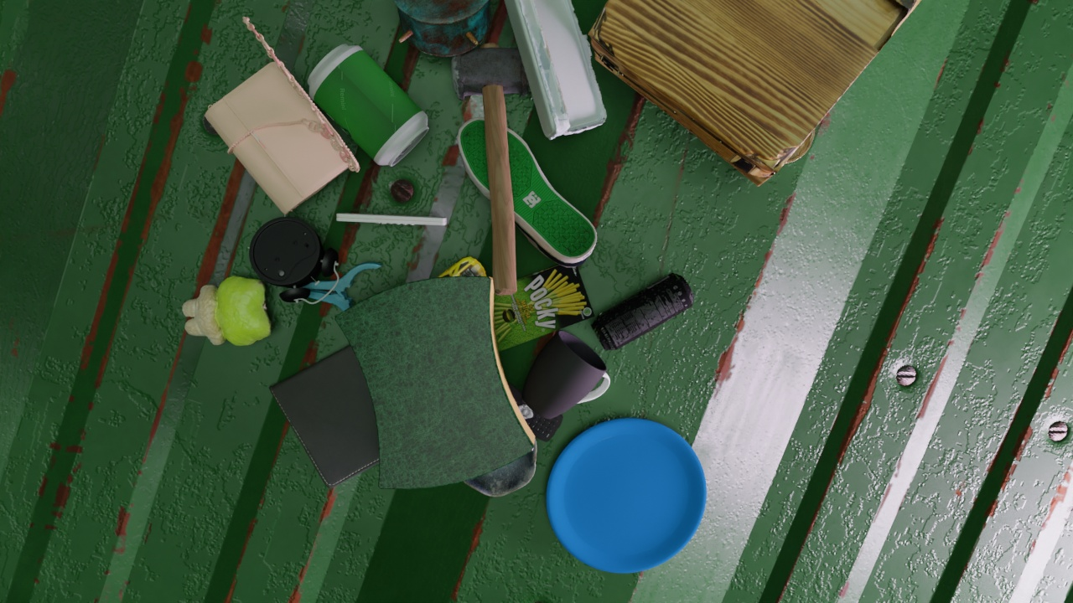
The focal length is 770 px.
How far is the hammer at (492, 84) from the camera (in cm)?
93.7
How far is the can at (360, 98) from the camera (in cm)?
95.2
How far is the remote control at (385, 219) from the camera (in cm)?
99.0
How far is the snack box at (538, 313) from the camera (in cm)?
103.0
